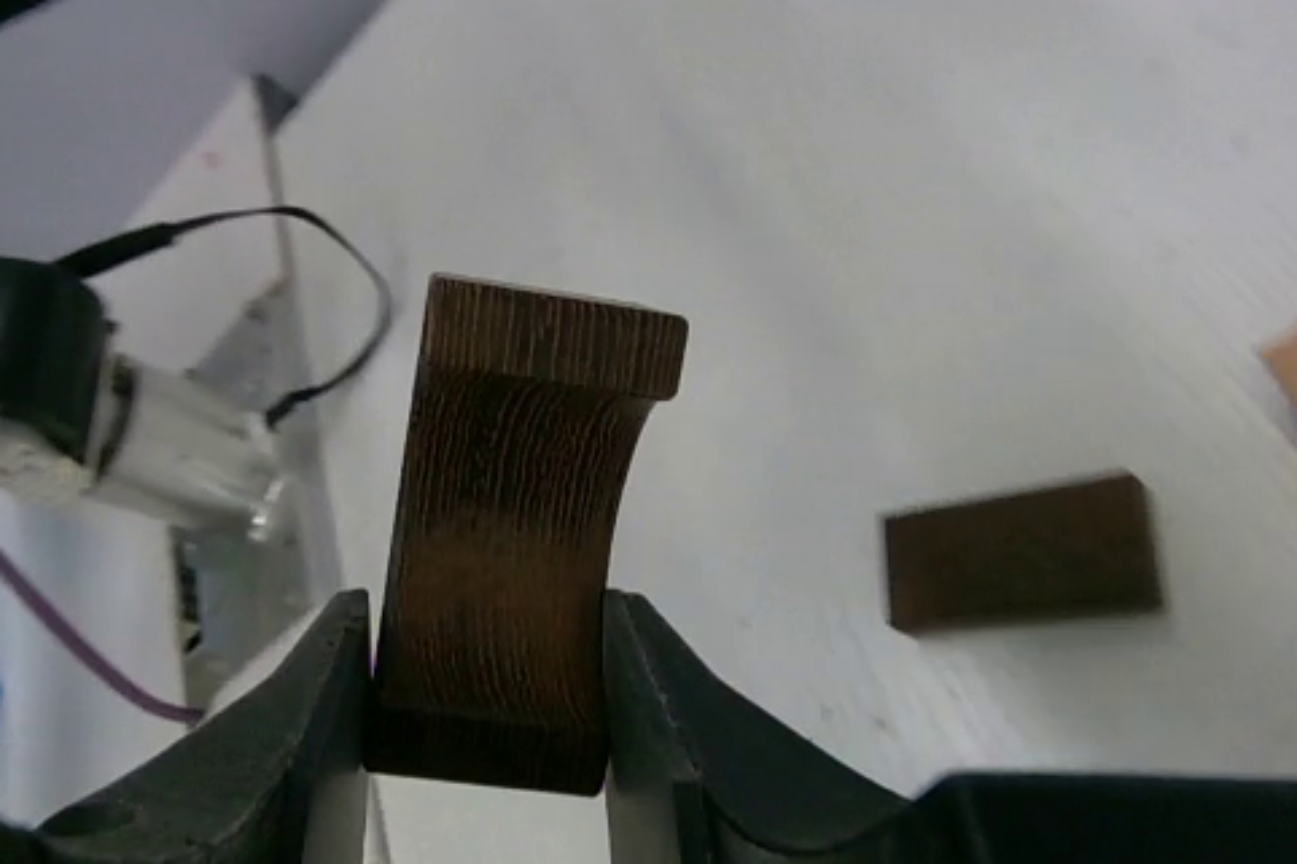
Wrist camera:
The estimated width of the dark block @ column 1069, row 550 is 3 cm.
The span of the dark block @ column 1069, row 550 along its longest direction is 6 cm.
